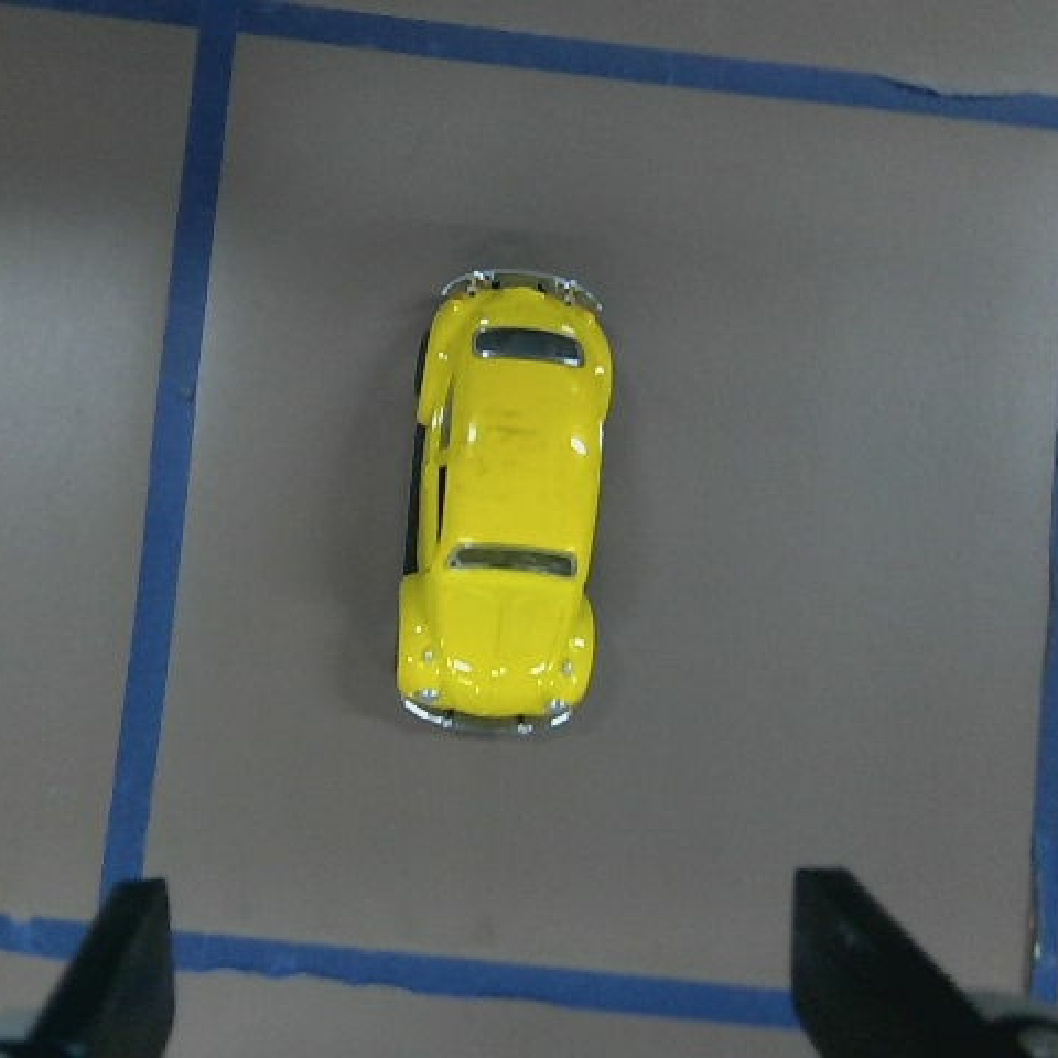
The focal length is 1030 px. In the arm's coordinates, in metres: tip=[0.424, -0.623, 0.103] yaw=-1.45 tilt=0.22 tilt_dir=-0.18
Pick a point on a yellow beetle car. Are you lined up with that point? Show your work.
Yellow beetle car: pixel (501, 530)
Spot straight below the gripper: (421, 792)
Error right in the image: about 0.017 m
Error up in the image: about 0.063 m
Image right, in the arm's axes = (cos(yaw), sin(yaw)) = (cos(-1.45), sin(-1.45)) = (0.121, -0.993)
Image up, in the arm's axes = (-sin(yaw), cos(yaw)) = (0.993, 0.121)
Move = error right * image right + error up * image up = 0.017 * (0.121, -0.993) + 0.063 * (0.993, 0.121) = (0.065, -0.009) m
Goal = tip + move = (0.424, -0.623) + (0.065, -0.009) = (0.489, -0.632) m
Distance to move = sqrt(0.065^2 + (-0.009)^2) = 0.066 m
Lined up (within 0.02 m)? 0.066 >= 0.02, so no
